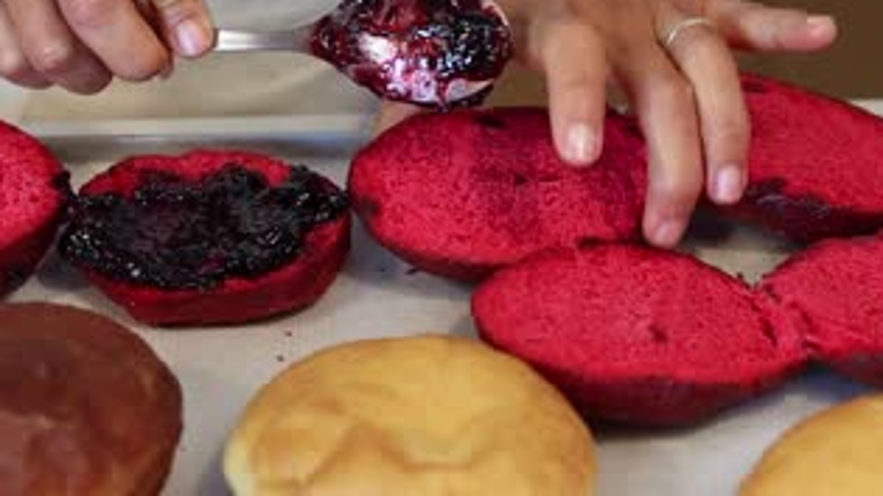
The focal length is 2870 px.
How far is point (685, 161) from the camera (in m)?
0.837
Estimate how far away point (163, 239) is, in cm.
83.9
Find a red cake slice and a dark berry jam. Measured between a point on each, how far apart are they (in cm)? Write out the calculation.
Red cake slice: at (637, 332), depth ≈ 80.8 cm
Dark berry jam: at (200, 228), depth ≈ 84.2 cm
Offset across the image ≈ 12.9 cm
Depth offset = 84.2 - 80.8 = 3.4 cm
Total distance = √(offset across the image² + depth offset²) = √(12.9² + 3.4²) = 13.3 cm
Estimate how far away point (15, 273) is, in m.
0.847
